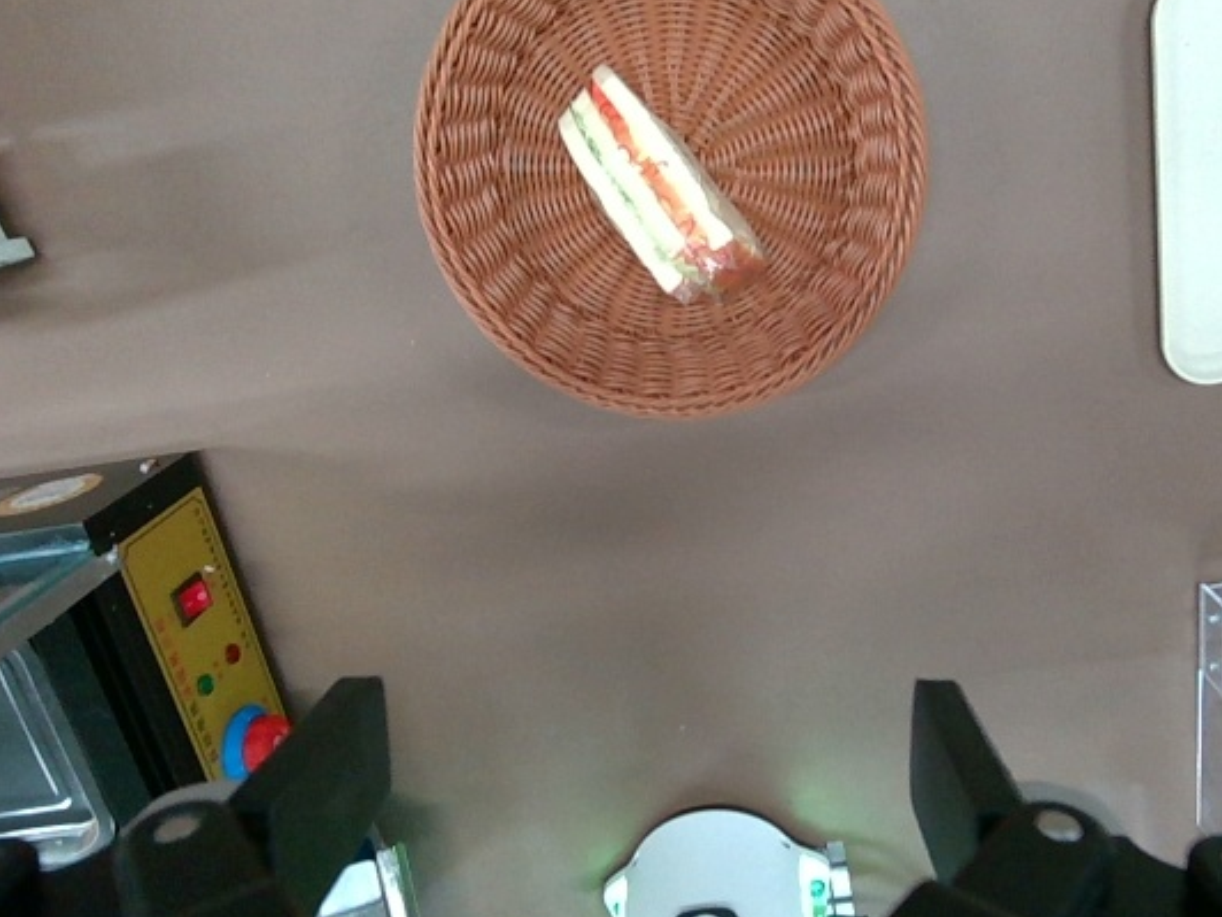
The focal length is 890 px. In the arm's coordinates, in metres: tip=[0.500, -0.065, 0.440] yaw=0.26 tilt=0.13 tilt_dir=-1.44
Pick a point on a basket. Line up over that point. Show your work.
Basket: at (513, 281)
Where the gripper would land: (709, 298)
Error right in the image ≈ -0.121 m
Error up in the image ≈ 0.015 m
Image right, in the arm's axes = (cos(yaw), sin(yaw)) = (cos(0.26), sin(0.26)) = (0.966, 0.257)
Image up, in the arm's axes = (-sin(yaw), cos(yaw)) = (-0.257, 0.966)
Move = error right × image right + error up × image up = -0.121 × (0.966, 0.257) + 0.015 × (-0.257, 0.966) = (-0.121, -0.017) m
New position = tip + move = (0.500, -0.065) + (-0.121, -0.017) = (0.379, -0.082) m
Length of the move = √((-0.121)² + (-0.017)²) = 0.122 m
Lined up before moving (within 0.02 m)? 0.122 ≥ 0.02, so no
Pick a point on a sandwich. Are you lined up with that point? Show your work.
Sandwich: at (660, 191)
Where the gripper would land: (709, 298)
Error right in the image ≈ -0.022 m
Error up in the image ≈ 0.072 m
Image right, in the arm's axes = (cos(yaw), sin(yaw)) = (cos(0.26), sin(0.26)) = (0.966, 0.257)
Image up, in the arm's axes = (-sin(yaw), cos(yaw)) = (-0.257, 0.966)
Move = error right × image right + error up × image up = -0.022 × (0.966, 0.257) + 0.072 × (-0.257, 0.966) = (-0.040, 0.064) m
New position = tip + move = (0.500, -0.065) + (-0.040, 0.064) = (0.460, -0.001) m
Length of the move = √((-0.040)² + 0.064²) = 0.075 m
Lined up (within 0.02 m)? 0.075 ≥ 0.02, so no
